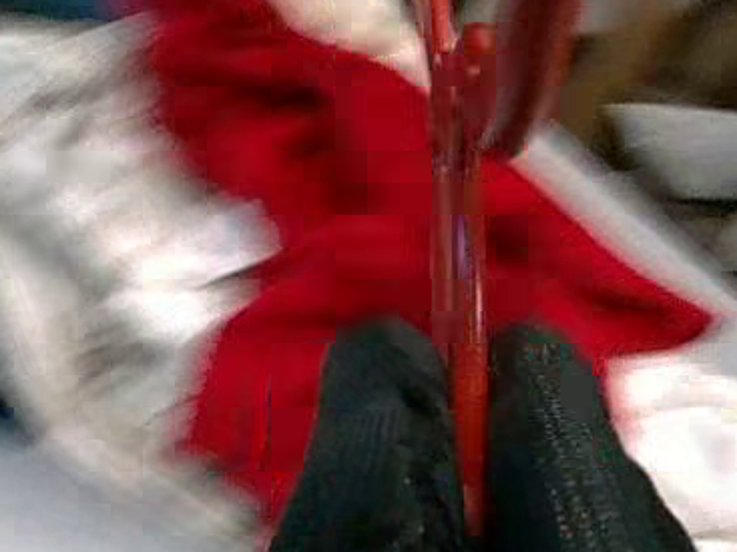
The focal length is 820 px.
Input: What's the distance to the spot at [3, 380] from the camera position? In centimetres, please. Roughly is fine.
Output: 32 centimetres
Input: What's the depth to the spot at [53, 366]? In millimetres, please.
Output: 326 millimetres
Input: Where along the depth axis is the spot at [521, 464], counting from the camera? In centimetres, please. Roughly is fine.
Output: 7 centimetres
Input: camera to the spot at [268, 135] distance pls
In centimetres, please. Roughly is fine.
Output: 36 centimetres
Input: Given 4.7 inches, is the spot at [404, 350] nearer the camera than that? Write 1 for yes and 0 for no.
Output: 1
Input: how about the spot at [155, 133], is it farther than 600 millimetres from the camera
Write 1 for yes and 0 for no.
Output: 0
